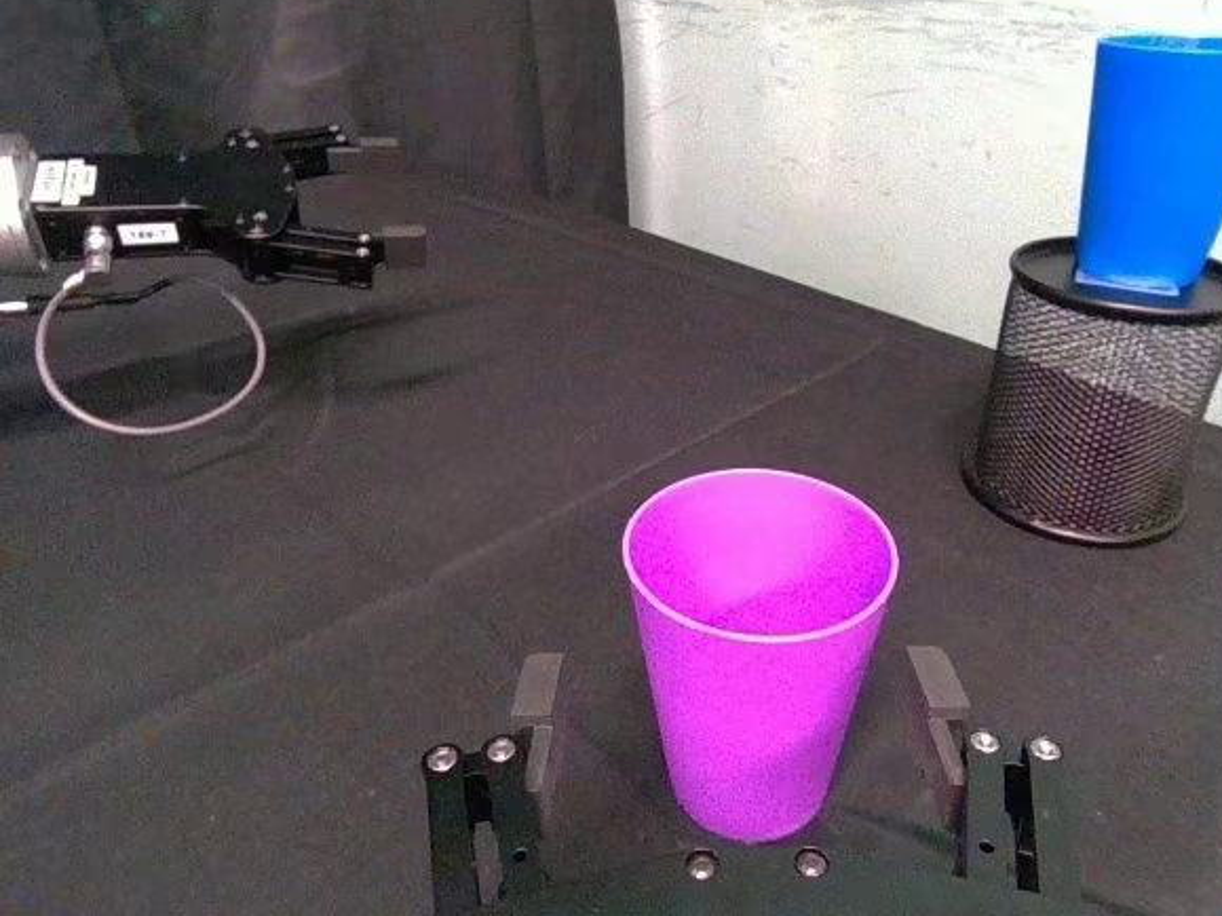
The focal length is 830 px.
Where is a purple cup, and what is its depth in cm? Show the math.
Position in the image: (762, 568)
Opposite edges: (743, 470), (814, 813)
Size in pixels = sqrt((814 - 743)^2 + (813 - 470)^2) = 350 px
Actual size: about 9.1 cm
Depth = focal length * actual size / size in pixels = 830 * 9.1 / 350 = 21.6 cm
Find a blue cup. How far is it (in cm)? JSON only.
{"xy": [1185, 104], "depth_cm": 26.9}
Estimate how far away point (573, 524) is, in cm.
33.6
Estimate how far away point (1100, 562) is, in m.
0.31
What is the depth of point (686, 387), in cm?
44.2
